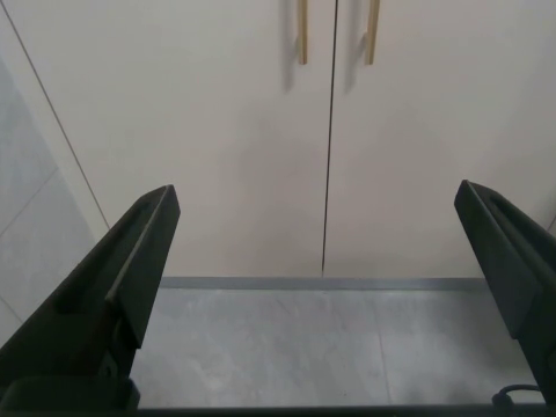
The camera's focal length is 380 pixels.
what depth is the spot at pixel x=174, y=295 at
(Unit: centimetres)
Close to 93.8 cm.
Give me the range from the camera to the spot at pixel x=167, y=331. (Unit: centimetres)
Maybe 86.8 cm.
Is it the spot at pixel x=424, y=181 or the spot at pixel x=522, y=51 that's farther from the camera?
It would be the spot at pixel x=424, y=181.
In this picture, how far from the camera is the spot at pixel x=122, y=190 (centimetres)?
About 65.8 cm from the camera.
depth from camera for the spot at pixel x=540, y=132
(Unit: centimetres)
56.2 cm.
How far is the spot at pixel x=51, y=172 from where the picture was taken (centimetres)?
I'd say 60.3 cm.
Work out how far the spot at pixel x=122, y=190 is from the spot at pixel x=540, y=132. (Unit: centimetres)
Roughly 68.2 cm.
